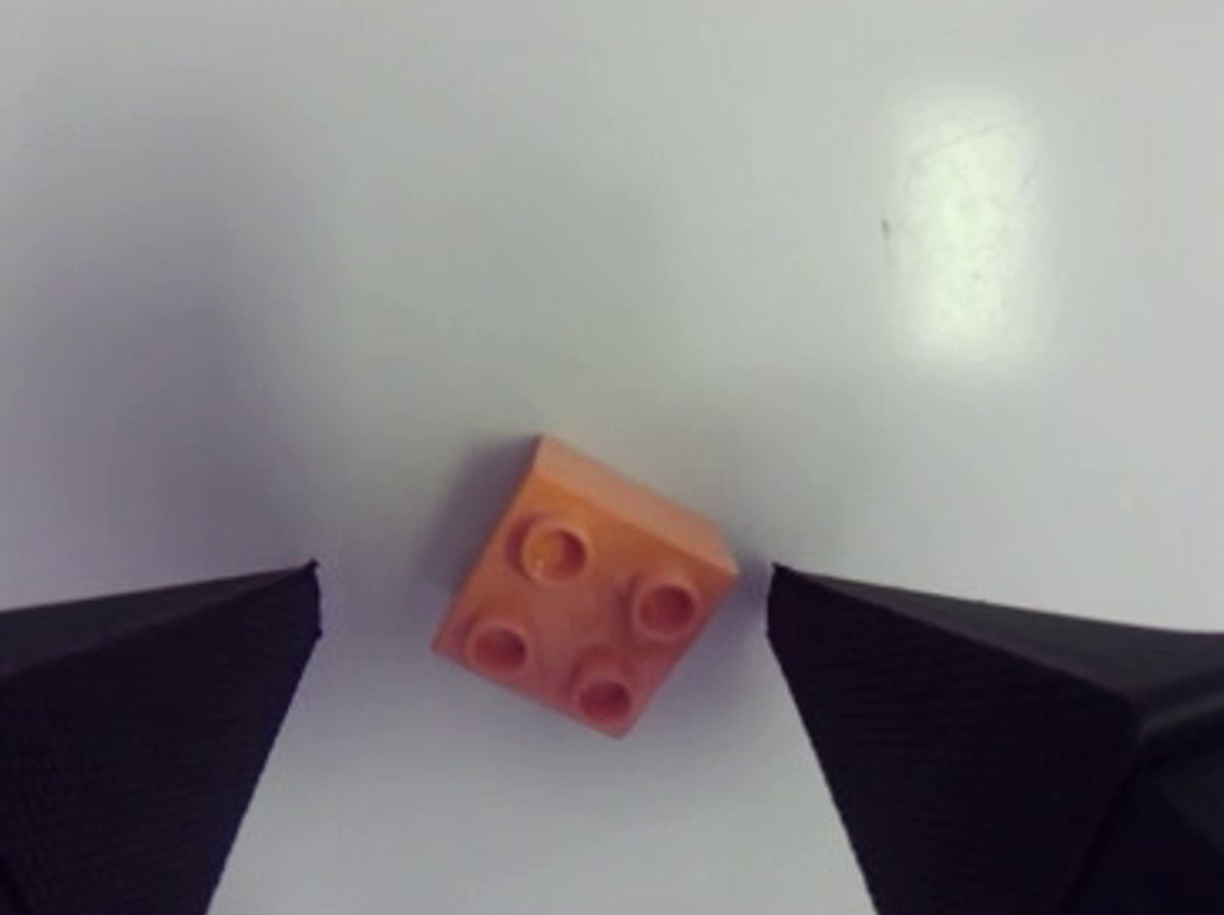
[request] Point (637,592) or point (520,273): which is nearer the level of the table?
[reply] Point (520,273)
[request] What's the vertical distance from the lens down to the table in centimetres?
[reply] 11.2 centimeters
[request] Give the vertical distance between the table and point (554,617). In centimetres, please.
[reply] 1.9 centimeters
